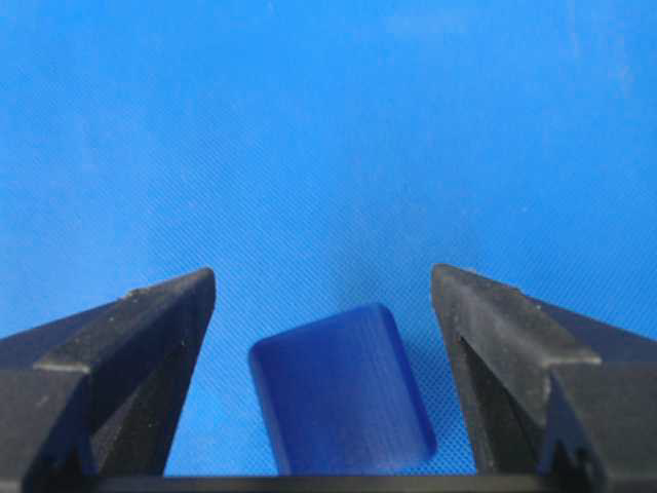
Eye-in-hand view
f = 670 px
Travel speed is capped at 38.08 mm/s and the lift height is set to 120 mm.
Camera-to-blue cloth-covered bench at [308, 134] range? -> Roughly 0.229m.
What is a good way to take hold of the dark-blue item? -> Squeeze two opposite sides
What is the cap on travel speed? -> 38.08 mm/s
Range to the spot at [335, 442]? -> Roughly 0.157m.
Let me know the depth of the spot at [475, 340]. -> Roughly 0.127m.
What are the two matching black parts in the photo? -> Gripper fingers
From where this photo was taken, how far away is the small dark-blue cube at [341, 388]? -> Roughly 0.162m.
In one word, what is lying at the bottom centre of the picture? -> Block
